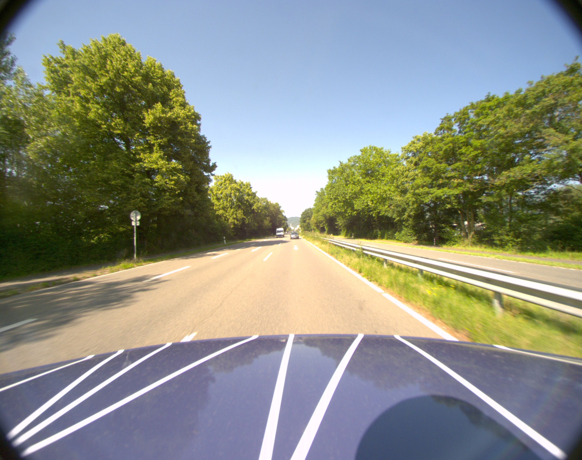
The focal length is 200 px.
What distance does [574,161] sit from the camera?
1009 cm

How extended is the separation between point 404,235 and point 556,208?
15.4 m

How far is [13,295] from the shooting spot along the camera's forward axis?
6.24 m

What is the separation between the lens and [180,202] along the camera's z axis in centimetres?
1783

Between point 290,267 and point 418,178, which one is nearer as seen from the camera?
point 290,267

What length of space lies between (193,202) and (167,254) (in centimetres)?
522

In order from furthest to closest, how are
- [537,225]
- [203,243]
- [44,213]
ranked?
1. [203,243]
2. [537,225]
3. [44,213]

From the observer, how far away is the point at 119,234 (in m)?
18.0

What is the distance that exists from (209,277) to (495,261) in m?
15.7

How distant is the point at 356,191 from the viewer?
3357 centimetres

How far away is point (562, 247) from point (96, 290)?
31609mm

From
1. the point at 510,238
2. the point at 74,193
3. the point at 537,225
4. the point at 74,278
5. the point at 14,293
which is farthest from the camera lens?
the point at 510,238

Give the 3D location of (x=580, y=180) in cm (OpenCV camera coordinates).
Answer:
(1725, -306, 1221)

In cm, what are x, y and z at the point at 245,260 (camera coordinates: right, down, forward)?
(-278, 170, 1226)

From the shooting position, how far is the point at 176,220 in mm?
21261

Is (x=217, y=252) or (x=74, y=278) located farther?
(x=217, y=252)

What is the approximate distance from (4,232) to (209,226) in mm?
21044

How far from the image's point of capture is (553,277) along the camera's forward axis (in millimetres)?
7858

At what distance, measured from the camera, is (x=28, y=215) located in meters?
10.4

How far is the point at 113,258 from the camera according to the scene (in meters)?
14.5

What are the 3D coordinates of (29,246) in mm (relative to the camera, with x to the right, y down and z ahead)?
(-13088, 722, 10176)

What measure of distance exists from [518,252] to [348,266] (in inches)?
631

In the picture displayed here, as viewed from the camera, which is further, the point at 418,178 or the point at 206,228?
the point at 206,228
